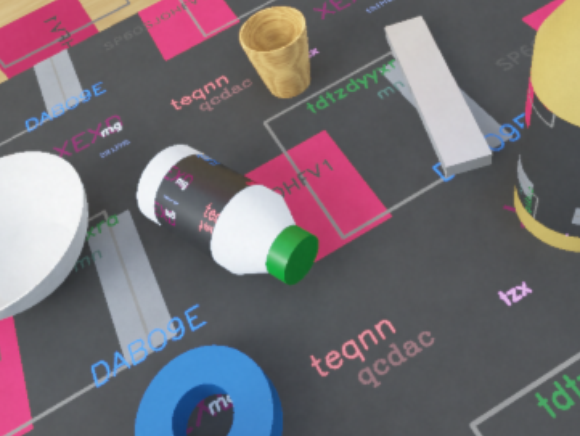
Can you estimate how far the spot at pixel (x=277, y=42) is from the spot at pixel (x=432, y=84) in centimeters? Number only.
11.7
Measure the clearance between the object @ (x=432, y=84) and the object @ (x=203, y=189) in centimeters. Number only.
9.0
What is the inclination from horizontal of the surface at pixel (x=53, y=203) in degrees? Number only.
47
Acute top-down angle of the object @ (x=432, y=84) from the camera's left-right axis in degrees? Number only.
80
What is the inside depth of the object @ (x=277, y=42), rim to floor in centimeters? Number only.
4.8
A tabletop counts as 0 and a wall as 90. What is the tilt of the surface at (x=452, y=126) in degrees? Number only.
0
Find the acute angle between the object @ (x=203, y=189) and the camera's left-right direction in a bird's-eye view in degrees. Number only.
38
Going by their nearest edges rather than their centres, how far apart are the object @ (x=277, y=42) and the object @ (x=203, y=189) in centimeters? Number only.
7.4
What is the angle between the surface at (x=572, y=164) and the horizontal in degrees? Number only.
90
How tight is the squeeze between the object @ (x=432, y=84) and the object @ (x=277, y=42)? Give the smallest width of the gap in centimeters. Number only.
6.0
